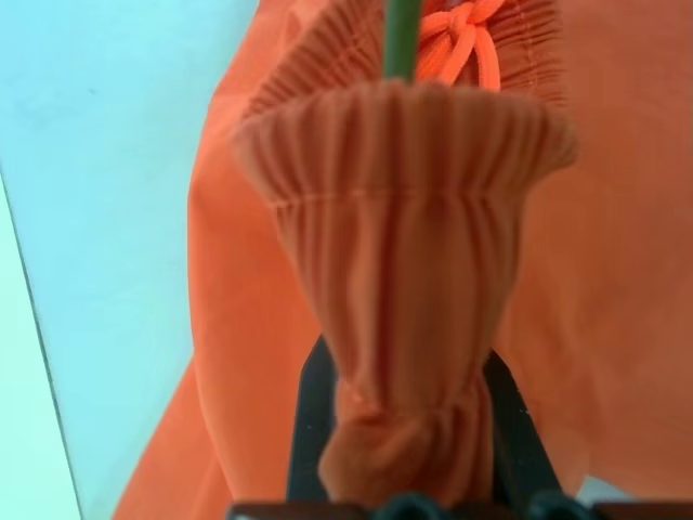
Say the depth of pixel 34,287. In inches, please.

Maybe 9.6 inches.

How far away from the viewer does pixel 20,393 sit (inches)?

9.2 inches.

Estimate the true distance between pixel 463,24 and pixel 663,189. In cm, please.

About 8.7 centimeters, straight-line.

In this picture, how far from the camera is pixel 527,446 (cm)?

Approximately 6.4 centimeters.

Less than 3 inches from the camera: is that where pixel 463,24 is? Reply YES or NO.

NO

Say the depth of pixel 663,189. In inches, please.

The depth is 5.2 inches.

